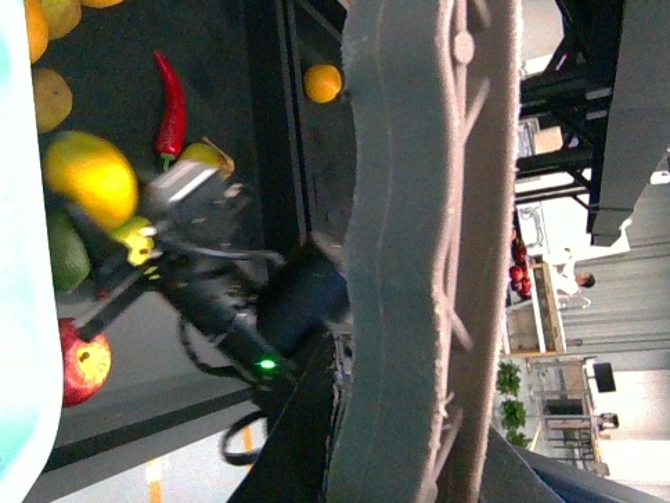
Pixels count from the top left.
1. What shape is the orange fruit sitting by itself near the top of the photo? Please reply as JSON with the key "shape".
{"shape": "round"}
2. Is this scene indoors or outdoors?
Indoors
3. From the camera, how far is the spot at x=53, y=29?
54.5 cm
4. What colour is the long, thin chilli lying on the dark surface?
Red
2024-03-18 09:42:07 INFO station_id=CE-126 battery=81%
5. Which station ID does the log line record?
CE-126
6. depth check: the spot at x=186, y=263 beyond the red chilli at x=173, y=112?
No
